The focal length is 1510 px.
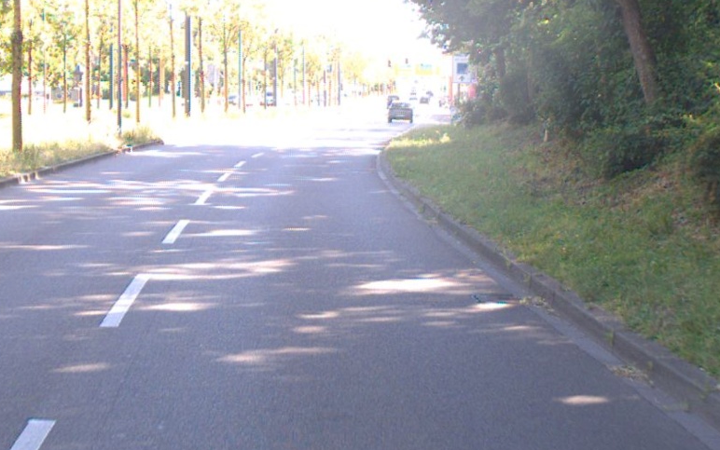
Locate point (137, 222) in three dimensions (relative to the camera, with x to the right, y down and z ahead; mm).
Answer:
(-2752, -27, 18582)

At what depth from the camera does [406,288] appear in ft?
42.0

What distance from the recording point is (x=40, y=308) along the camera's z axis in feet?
36.0

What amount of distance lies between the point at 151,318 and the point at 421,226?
27.8 feet

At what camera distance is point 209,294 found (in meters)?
12.0

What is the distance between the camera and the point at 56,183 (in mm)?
25932

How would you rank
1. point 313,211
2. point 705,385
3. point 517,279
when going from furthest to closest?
point 313,211, point 517,279, point 705,385

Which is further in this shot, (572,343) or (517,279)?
(517,279)

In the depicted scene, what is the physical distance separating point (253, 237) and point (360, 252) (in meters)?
1.91

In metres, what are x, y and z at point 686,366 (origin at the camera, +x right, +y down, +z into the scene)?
(1.78, 0.73, 8.42)

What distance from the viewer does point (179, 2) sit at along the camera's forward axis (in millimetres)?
59485

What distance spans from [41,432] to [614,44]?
14.5 meters

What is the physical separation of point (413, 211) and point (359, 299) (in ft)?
31.0

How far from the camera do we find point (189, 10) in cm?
5931

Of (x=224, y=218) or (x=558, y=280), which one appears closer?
(x=558, y=280)

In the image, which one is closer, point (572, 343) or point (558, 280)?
point (572, 343)

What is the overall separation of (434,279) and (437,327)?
9.41ft

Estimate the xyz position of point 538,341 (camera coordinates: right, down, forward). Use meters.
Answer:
(1.16, 0.72, 9.98)

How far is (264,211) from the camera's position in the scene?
20754 millimetres

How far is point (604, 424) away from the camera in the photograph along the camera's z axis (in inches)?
294

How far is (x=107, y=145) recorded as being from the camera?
124ft

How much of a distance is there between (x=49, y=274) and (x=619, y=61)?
9.84 m

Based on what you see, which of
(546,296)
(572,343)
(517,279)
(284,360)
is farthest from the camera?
(517,279)
